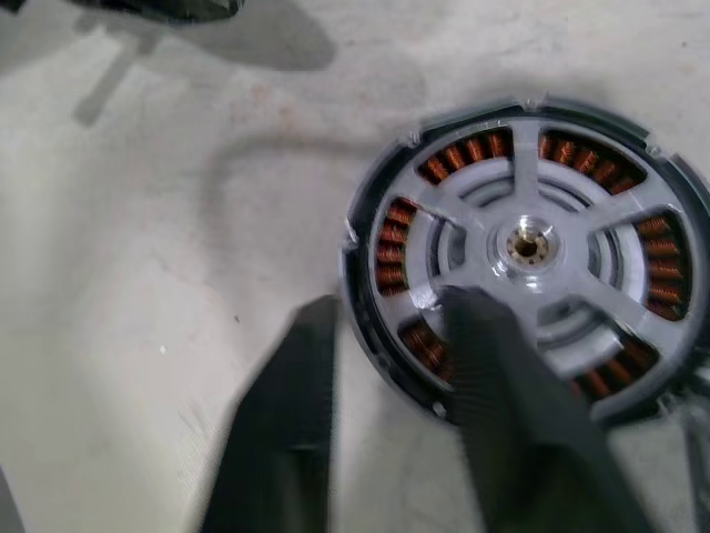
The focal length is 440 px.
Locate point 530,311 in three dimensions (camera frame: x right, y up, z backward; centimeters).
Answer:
(4.3, -1.1, -10.5)

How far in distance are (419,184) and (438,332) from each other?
3.9 centimetres

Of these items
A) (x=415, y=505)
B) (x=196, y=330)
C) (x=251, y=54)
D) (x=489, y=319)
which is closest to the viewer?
(x=489, y=319)

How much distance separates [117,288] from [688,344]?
17.1 centimetres

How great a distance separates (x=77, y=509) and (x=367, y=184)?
0.440ft

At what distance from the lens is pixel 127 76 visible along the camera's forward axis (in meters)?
0.186

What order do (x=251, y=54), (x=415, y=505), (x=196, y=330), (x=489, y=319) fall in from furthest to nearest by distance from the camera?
(x=251, y=54) → (x=196, y=330) → (x=415, y=505) → (x=489, y=319)

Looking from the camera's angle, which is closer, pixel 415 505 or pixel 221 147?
pixel 415 505

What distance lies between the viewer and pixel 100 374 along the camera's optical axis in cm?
14.8

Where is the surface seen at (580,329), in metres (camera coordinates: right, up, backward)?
(0.056, -0.015, -0.105)

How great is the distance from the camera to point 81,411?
0.145 meters

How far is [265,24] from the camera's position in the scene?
0.181 meters

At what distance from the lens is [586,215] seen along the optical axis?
10.7 centimetres

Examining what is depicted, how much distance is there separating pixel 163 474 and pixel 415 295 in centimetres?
9.6

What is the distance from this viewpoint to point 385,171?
0.121 metres

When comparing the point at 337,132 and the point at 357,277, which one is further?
the point at 337,132

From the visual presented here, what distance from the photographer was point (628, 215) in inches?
4.20

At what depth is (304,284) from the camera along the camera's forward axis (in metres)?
0.144

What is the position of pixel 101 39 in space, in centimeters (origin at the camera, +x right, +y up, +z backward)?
(-11.2, 10.2, -19.5)

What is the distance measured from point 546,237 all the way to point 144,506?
0.139 metres

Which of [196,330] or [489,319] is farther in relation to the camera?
[196,330]

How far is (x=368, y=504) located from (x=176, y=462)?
2.38 inches

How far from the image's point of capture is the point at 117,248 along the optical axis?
0.162 m
